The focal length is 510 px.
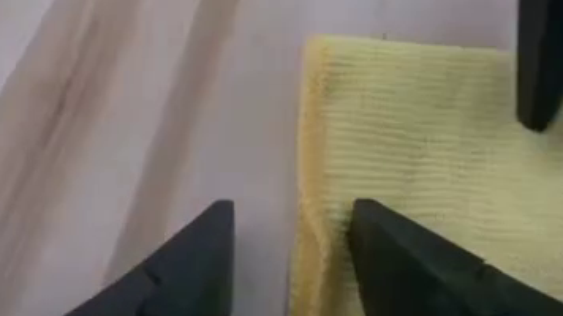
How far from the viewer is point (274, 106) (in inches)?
5.13

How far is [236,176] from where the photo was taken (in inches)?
4.73

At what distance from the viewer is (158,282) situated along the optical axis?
0.223 ft

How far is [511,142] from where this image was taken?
124 millimetres

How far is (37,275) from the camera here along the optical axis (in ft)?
0.35

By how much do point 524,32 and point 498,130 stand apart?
2.9cm

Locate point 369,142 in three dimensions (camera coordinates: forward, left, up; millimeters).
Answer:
(122, -20, 4)

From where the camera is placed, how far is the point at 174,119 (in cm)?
12.7

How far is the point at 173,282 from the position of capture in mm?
68

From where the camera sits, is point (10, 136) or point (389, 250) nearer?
point (389, 250)

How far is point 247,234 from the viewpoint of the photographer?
0.11m

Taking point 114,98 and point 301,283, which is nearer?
point 301,283

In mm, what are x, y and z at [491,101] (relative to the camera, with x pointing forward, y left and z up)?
(128, -51, 14)

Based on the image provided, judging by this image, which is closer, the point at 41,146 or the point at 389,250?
the point at 389,250

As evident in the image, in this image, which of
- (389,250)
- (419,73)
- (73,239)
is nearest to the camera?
(389,250)

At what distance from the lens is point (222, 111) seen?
129 mm

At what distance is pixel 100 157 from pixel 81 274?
0.03m

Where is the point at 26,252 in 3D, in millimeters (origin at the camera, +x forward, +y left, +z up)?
(108, 55, -20)

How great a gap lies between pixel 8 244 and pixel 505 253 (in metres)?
0.11

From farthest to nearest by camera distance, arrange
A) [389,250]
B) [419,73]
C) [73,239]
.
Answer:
[419,73] > [73,239] > [389,250]

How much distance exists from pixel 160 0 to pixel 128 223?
69 millimetres

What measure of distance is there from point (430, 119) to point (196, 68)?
6.1 centimetres

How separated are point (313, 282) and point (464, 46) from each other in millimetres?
80
